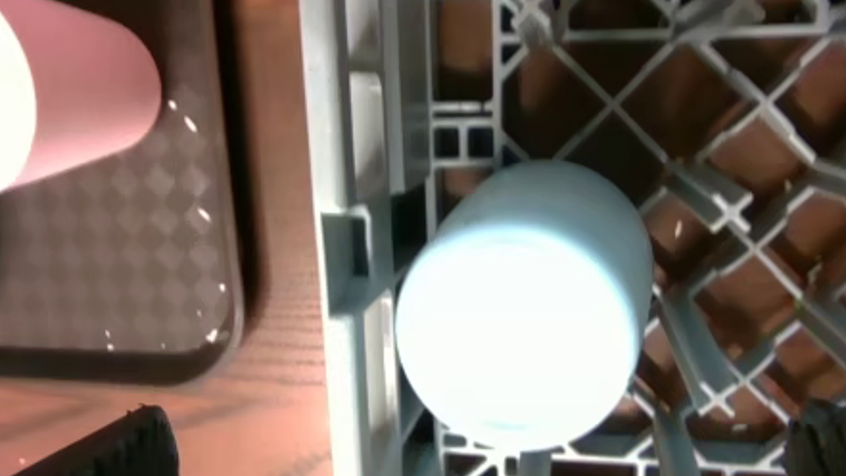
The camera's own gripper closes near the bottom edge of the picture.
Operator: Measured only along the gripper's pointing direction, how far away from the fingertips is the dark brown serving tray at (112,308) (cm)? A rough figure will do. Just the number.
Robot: 19
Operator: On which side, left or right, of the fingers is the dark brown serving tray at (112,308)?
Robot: left
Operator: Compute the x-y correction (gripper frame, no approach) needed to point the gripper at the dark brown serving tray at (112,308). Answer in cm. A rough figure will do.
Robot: 18 to the left; 9 down
